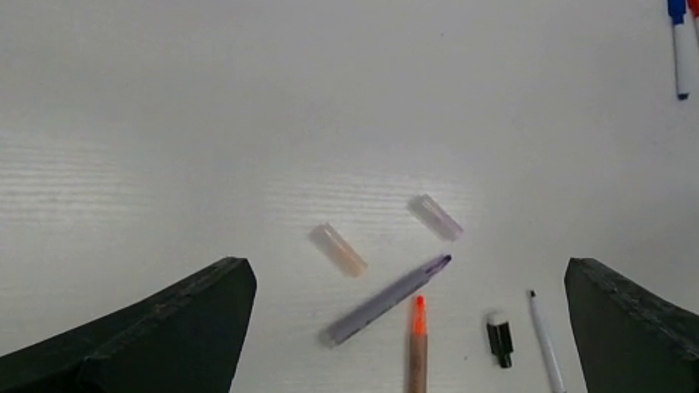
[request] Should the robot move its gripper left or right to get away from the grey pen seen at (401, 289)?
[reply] right
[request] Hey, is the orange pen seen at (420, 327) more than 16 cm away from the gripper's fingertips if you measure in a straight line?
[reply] yes
